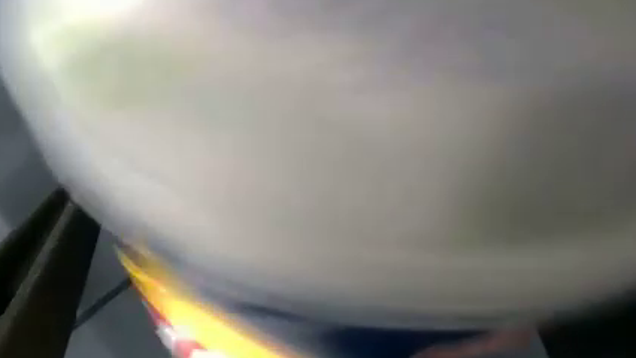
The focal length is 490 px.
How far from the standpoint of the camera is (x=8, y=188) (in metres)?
0.270

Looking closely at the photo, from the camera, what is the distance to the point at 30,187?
0.893 feet

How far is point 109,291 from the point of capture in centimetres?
24.0

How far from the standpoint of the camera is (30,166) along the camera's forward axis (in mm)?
281

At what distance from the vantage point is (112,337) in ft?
0.744

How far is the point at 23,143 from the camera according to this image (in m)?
0.291

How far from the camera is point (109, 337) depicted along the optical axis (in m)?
0.227
